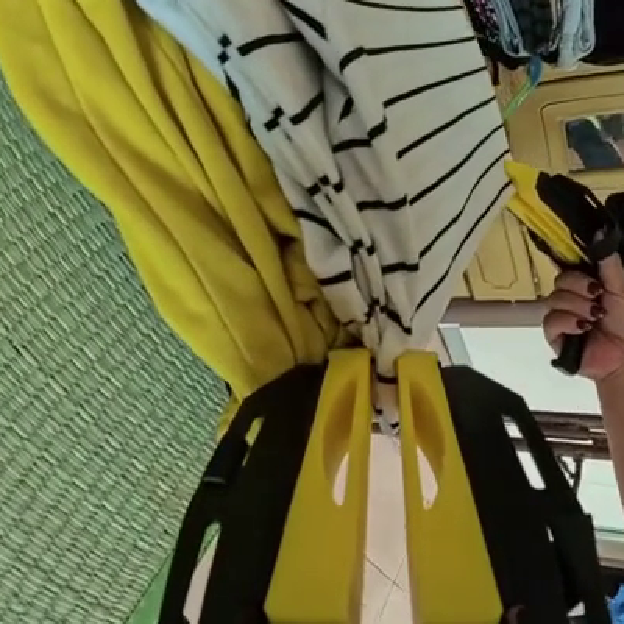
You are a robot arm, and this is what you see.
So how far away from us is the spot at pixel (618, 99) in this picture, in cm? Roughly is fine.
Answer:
Approximately 133 cm.
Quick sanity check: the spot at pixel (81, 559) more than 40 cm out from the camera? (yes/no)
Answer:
no
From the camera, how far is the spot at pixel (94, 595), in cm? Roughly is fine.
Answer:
Looks like 24 cm.
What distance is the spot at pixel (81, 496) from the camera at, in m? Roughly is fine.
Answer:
0.24 m or so.
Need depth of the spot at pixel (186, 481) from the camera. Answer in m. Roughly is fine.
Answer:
Approximately 0.30 m.
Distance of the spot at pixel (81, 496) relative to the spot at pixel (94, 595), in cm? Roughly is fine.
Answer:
Straight line: 7 cm.
